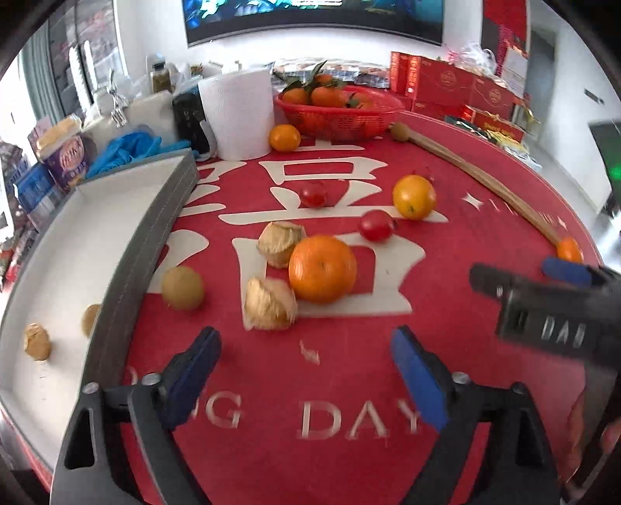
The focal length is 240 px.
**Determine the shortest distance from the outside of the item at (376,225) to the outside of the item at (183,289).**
100 mm

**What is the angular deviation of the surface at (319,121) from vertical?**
27 deg

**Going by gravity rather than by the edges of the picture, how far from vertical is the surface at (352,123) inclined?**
27 deg

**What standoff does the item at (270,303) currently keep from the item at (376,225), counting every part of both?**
63 mm

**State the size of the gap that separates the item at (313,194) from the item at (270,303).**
77 mm

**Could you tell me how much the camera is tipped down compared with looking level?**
50 deg

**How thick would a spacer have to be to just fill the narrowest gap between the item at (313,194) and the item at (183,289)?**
91 mm

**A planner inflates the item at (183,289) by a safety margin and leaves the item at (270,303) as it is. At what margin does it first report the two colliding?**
29 mm

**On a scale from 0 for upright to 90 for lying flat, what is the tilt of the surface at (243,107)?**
2 deg

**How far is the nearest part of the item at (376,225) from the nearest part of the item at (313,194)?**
34 mm

